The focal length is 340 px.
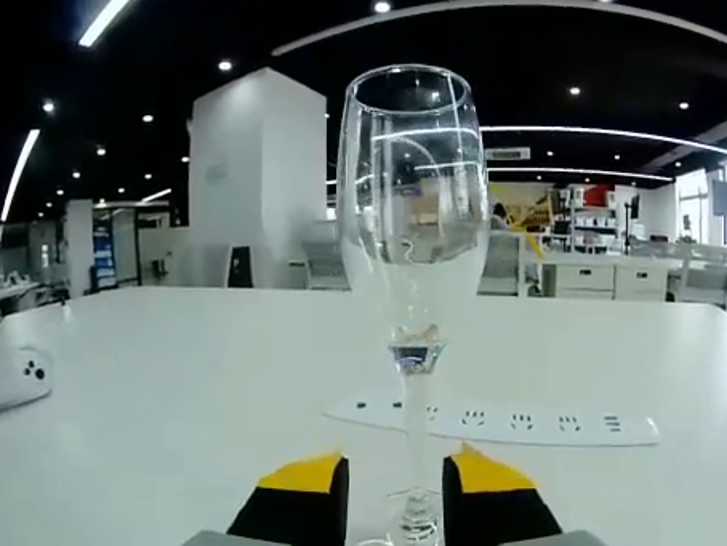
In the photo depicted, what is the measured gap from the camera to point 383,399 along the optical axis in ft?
1.107

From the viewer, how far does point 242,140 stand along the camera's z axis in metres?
2.507

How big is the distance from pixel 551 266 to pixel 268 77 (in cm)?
263.2

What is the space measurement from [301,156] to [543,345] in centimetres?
289.3

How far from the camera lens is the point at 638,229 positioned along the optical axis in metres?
4.280

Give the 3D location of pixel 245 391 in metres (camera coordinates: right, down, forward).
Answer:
(-0.142, 0.139, 0.369)

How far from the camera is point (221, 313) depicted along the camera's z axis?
2.668 feet

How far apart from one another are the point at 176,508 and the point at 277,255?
105.38 inches

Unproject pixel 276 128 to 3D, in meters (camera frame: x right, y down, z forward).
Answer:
(-0.745, -1.209, 2.596)

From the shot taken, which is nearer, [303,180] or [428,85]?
[428,85]

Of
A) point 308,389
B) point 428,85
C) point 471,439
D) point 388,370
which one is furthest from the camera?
point 388,370

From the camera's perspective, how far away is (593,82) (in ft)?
9.110

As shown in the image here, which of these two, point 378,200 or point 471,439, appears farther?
point 471,439

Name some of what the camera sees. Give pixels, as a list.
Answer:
- stemmed glass [412, 207]

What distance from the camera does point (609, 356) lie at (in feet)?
1.199

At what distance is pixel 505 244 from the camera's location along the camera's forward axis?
1.993 metres

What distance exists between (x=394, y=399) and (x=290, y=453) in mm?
131

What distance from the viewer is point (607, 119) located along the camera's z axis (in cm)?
351.6
